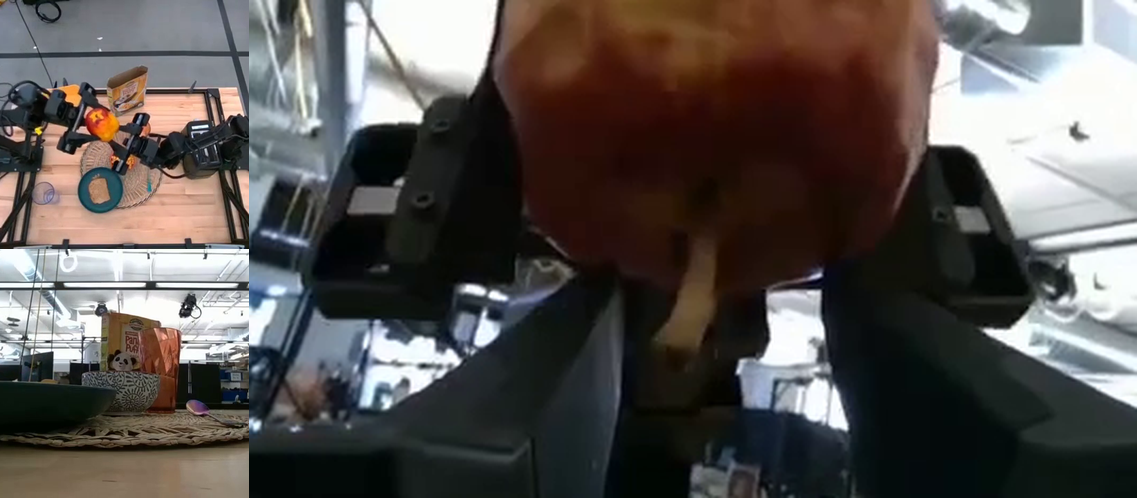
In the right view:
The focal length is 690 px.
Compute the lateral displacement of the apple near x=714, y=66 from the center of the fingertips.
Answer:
4mm to the left
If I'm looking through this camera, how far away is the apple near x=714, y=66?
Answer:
87mm
